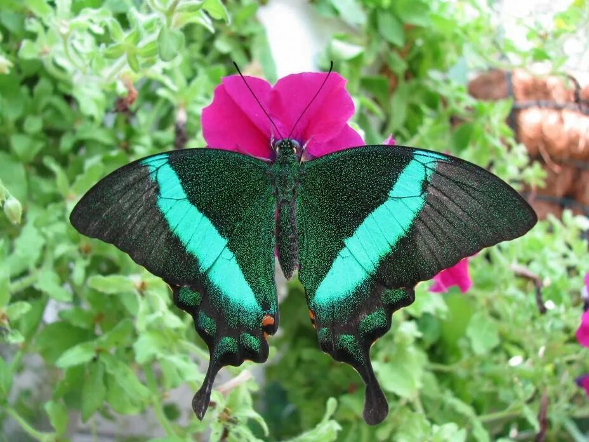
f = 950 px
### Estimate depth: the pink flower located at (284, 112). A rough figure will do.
19 centimeters, roughly.

